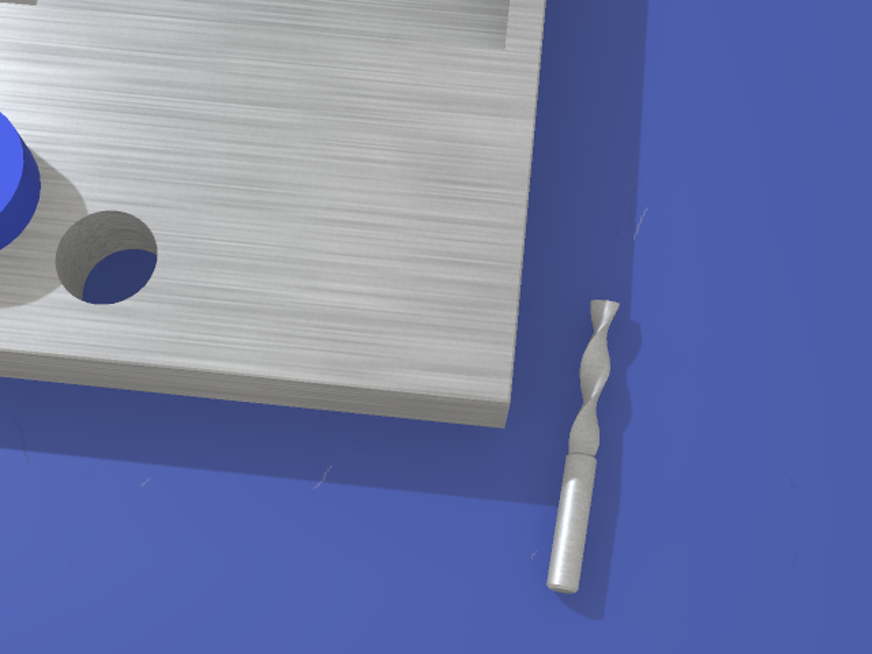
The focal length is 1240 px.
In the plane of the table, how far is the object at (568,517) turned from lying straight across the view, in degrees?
79

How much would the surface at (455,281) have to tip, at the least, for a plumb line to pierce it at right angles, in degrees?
0

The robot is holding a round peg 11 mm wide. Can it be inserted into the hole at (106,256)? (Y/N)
Y

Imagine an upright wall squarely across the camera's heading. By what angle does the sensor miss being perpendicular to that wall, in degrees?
19

